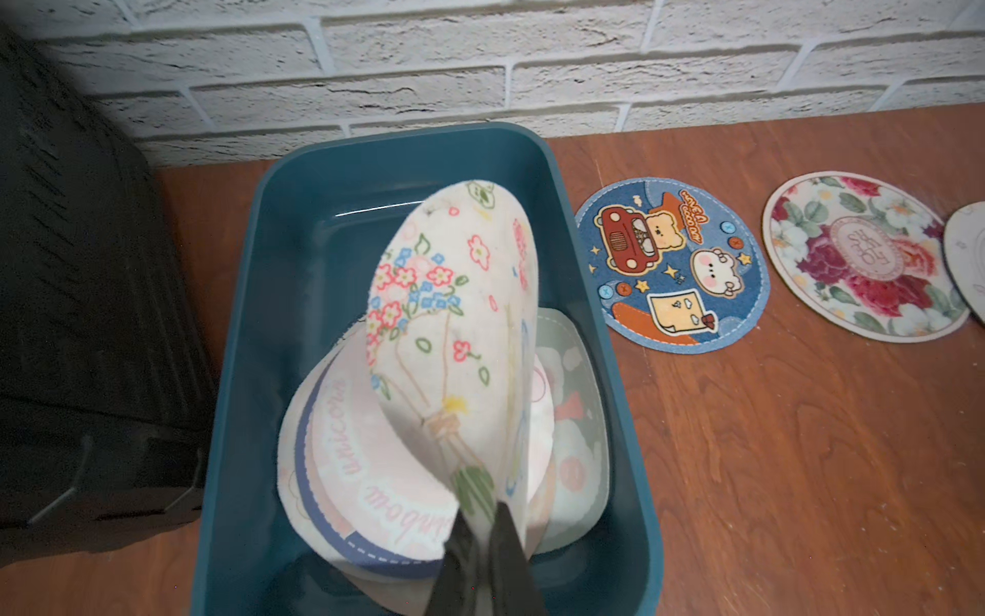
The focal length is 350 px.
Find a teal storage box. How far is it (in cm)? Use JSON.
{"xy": [333, 201], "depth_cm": 33.9}
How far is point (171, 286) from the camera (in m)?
0.279
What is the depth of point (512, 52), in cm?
33.4
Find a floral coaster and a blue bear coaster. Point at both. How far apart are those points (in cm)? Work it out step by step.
Floral coaster: pixel (853, 238), depth ≈ 33.8 cm
Blue bear coaster: pixel (675, 255), depth ≈ 33.3 cm
Offset in the image plane ≈ 17.9 cm
Depth offset = 33.8 − 33.3 = 0.5 cm
Total distance = √(offset in the image plane² + depth offset²) = √(17.9² + 0.5²) = 17.9 cm
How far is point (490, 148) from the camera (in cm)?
31.4
